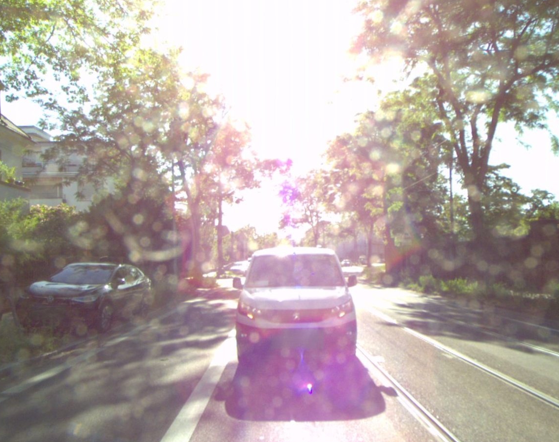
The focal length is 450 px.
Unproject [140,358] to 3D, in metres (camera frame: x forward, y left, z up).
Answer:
(8.06, 2.53, -2.52)

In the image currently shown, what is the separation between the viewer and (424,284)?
66.1 ft

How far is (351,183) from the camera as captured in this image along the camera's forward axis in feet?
145

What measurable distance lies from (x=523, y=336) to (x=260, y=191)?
31.2 m

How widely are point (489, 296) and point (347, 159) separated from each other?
14174 millimetres

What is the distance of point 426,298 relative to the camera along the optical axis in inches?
710

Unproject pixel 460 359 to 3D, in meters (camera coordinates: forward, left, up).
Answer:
(7.09, -3.00, -2.29)

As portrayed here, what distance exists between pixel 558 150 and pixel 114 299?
1680 centimetres

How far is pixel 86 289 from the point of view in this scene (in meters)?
10.6

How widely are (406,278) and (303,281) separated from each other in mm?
16779

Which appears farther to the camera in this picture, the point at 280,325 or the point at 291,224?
the point at 291,224

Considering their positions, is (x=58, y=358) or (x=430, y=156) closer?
(x=58, y=358)

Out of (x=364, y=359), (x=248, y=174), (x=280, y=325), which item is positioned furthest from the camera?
(x=248, y=174)

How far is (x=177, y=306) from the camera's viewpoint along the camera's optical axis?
58.0 feet

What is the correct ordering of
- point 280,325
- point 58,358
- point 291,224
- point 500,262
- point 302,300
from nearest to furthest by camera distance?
1. point 280,325
2. point 302,300
3. point 58,358
4. point 500,262
5. point 291,224

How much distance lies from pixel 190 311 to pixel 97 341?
5.38 metres

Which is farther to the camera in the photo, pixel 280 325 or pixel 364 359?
pixel 364 359

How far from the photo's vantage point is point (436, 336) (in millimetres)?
9272

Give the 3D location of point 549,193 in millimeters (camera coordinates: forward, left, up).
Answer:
(74006, -45408, 4468)

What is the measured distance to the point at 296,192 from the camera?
7382 cm

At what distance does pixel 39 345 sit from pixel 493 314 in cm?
1133

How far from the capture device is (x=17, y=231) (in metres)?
18.7

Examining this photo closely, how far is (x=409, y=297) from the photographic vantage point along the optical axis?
18213 mm
